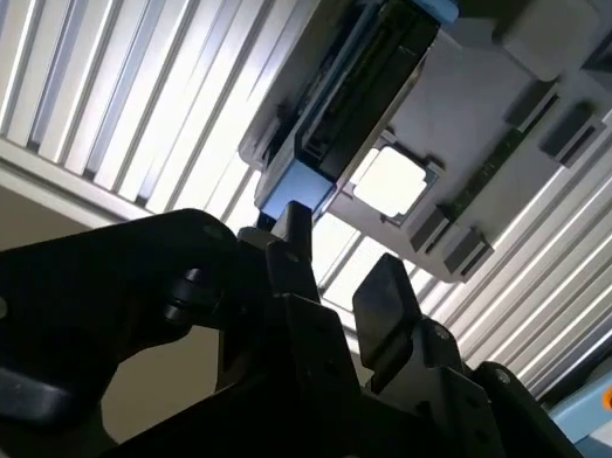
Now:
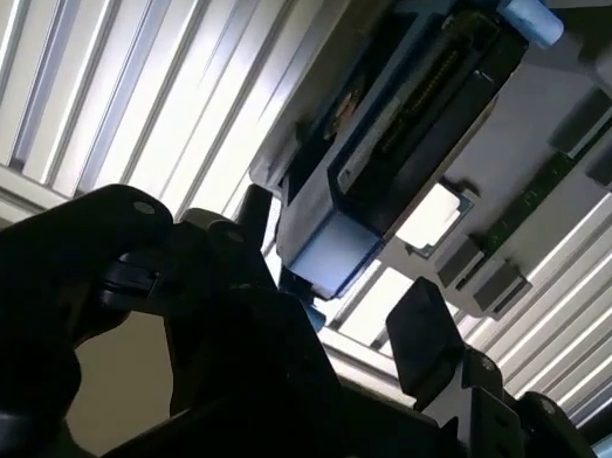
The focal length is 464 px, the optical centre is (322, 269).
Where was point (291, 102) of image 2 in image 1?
[274, 85]
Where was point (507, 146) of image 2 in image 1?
[466, 123]
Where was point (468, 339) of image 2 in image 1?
[442, 304]
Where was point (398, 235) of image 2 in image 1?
[371, 204]
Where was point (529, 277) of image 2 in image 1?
[495, 244]
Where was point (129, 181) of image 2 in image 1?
[132, 160]
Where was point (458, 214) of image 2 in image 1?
[425, 185]
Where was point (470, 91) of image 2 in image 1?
[397, 63]
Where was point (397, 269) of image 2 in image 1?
[373, 237]
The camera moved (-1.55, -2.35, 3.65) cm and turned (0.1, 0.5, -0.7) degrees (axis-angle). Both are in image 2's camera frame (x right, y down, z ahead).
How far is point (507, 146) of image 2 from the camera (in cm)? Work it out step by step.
Match in image 1: (466, 123)
Lens distortion: small
Corrected for the turn = (466, 123) rotated by (-0.1, -0.5, 0.7) degrees = (463, 126)
Parallax in x = 463 − 507 = -44 px
Pixels from centre = 463 − 322 = 141 px
Depth = (focal length × move right − pixels from centre × move ahead) / parallax = (464 × (-1.55) − 141 × 3.65) / (-44) = (-719.2 − 514.65) / (-44) = -1233.85 / (-44) = 28.0 cm
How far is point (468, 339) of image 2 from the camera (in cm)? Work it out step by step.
Match in image 1: (442, 304)
Lens distortion: small
Corrected for the turn = (442, 304) rotated by (-0.1, -0.5, 0.7) degrees = (437, 306)
Parallax in y = 306 − 339 = -33 px
Pixels from centre = 306 − 269 = 37 px
Depth = (focal length × move down − pixels from centre × move ahead) / parallax = (464 × (-2.35) − 37 × 3.65) / (-33) = (-1090.4 − 135.05) / (-33) = -1225.45 / (-33) = 37.1 cm
